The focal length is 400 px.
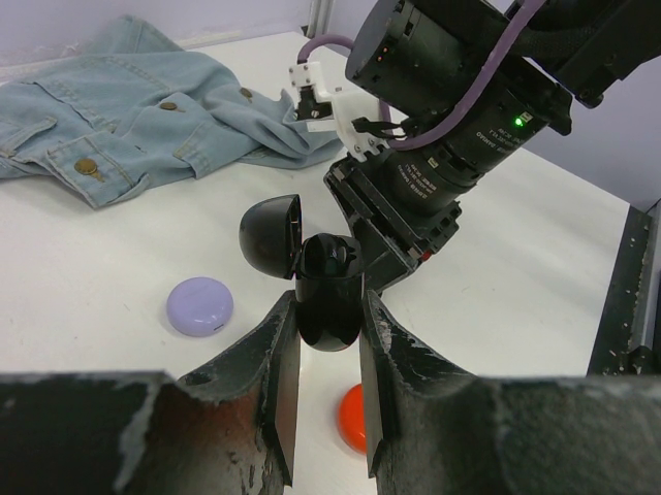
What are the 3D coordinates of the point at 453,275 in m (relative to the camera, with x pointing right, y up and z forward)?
(0.120, -0.030, 0.414)

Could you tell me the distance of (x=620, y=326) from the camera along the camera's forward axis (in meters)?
0.426

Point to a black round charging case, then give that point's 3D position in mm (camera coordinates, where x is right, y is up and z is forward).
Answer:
(331, 270), at (-2, -7, 113)

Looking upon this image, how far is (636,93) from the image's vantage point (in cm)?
60.5

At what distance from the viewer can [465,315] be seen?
38.0cm

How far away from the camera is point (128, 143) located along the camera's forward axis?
395 millimetres

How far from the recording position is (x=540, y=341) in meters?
0.378

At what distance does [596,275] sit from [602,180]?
30.6 cm

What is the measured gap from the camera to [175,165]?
0.403 metres

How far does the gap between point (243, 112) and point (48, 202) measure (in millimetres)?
213

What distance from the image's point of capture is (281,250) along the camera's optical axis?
11.0 centimetres

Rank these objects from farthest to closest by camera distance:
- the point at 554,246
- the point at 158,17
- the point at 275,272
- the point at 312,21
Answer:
the point at 312,21
the point at 158,17
the point at 554,246
the point at 275,272

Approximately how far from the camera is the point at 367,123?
28.3 centimetres

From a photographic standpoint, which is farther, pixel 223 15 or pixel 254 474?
pixel 223 15

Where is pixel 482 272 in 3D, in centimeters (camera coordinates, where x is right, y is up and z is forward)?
(15.5, -2.8, 42.8)

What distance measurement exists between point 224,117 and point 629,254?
542mm

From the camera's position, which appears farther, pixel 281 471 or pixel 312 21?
pixel 312 21

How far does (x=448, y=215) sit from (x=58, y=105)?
1.318 ft
